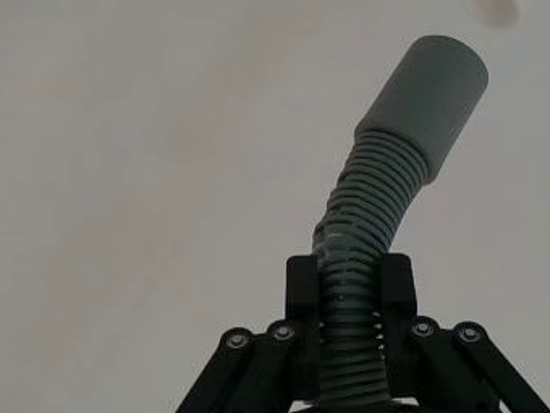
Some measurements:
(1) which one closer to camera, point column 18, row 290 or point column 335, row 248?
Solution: Pretty sure it's point column 335, row 248.
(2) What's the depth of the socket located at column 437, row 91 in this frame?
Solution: It's about 0.177m away.
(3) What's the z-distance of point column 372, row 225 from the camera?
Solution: The camera is 0.167m from point column 372, row 225.
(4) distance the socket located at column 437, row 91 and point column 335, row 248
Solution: Straight line: 0.055m.
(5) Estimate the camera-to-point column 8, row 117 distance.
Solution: The camera is 0.372m from point column 8, row 117.
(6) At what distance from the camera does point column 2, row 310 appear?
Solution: I'd estimate 0.372m.
